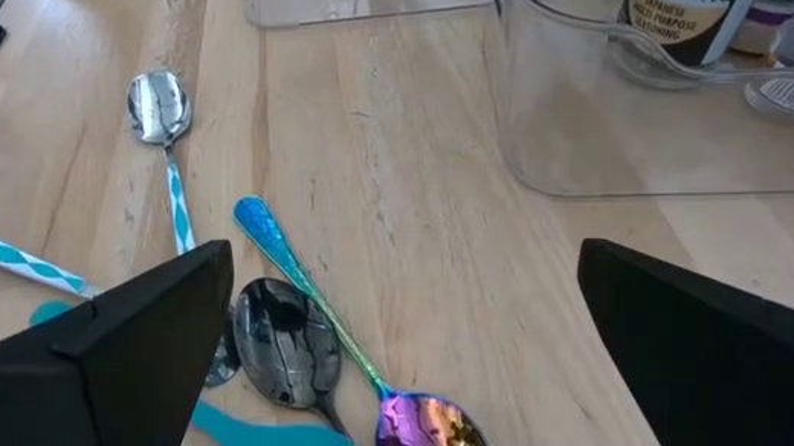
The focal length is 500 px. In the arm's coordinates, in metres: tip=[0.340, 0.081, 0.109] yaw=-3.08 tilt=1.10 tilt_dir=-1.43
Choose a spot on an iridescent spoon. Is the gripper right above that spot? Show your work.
Iridescent spoon: pixel (420, 420)
Spot straight below the gripper: (427, 401)
Error right in the image ≈ -0.003 m
Error up in the image ≈ -0.007 m
Image right, in the arm's axes = (cos(yaw), sin(yaw)) = (cos(-3.08), sin(-3.08)) = (-0.998, -0.062)
Image up, in the arm's axes = (-sin(yaw), cos(yaw)) = (0.062, -0.998)
Move = error right * image right + error up * image up = -0.003 * (-0.998, -0.062) + (-0.007) * (0.062, -0.998) = (0.003, 0.007) m
Target = tip + move = (0.340, 0.081) + (0.003, 0.007) = (0.343, 0.088) m
Length of the move = sqrt(0.003^2 + 0.007^2) = 0.008 m
Lined up (within 0.02 m)? 0.008 < 0.02, so yes
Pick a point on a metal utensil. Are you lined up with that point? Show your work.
Metal utensil: pixel (159, 107)
Spot straight below the gripper: (427, 401)
Error right in the image ≈ -0.142 m
Error up in the image ≈ 0.166 m
Image right, in the arm's axes = (cos(yaw), sin(yaw)) = (cos(-3.08), sin(-3.08)) = (-0.998, -0.062)
Image up, in the arm's axes = (-sin(yaw), cos(yaw)) = (0.062, -0.998)
Move = error right * image right + error up * image up = -0.142 * (-0.998, -0.062) + 0.166 * (0.062, -0.998) = (0.152, -0.157) m
Target = tip + move = (0.340, 0.081) + (0.152, -0.157) = (0.492, -0.076) m
Length of the move = sqrt(0.152^2 + (-0.157)^2) = 0.219 m
Lined up (within 0.02 m)? 0.219 >= 0.02, so no
